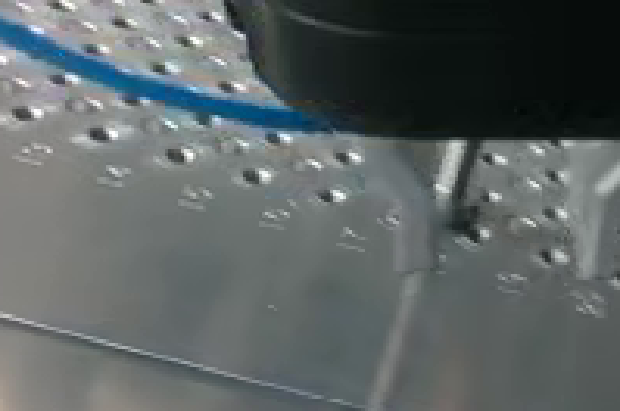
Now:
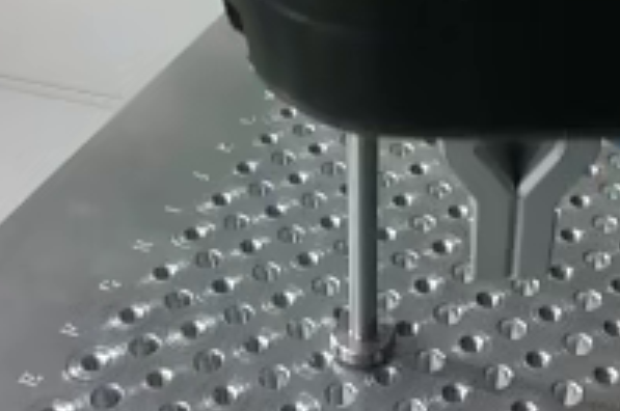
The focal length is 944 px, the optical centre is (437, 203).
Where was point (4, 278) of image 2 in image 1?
out of view
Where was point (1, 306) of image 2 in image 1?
out of view
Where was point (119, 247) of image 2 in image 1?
out of view
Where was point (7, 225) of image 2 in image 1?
out of view
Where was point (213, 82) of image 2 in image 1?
out of view
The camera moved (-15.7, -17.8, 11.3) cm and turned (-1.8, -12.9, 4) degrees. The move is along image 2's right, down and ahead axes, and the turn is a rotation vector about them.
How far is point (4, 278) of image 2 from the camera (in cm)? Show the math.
Match in image 1: out of view, so can't triangulate
Depth ~ 29.4 cm
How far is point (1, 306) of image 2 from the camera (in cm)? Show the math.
Match in image 1: out of view, so can't triangulate
Depth ~ 28.5 cm
